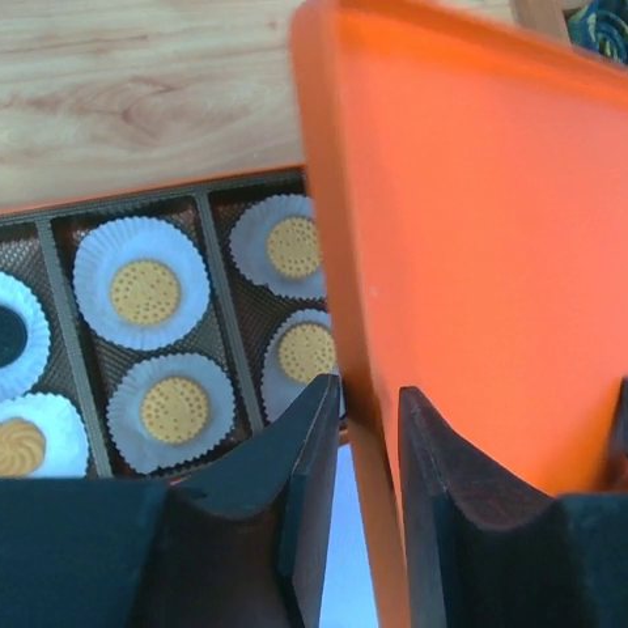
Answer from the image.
(1) Listing the orange lid and the brown swirl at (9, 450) by position from left to right, someone accidentally reversed the order. Which ended up last, the orange lid or the brown swirl?
Solution: the brown swirl
(2) With pixel rows counted downward from the top edge, which has the larger row number, the brown swirl or the orange lid?
Solution: the brown swirl
(3) Does reaching the brown swirl with the camera take a longer move than reaching the orange lid?
Solution: yes
(4) If the gripper moves left in the camera's view, relative to the brown swirl is it heading toward it or away from it?
Solution: toward it
(5) With y growing downward, would a filter keeping objects whose y is smaller than the y of the brown swirl keep the orange lid?
Solution: yes
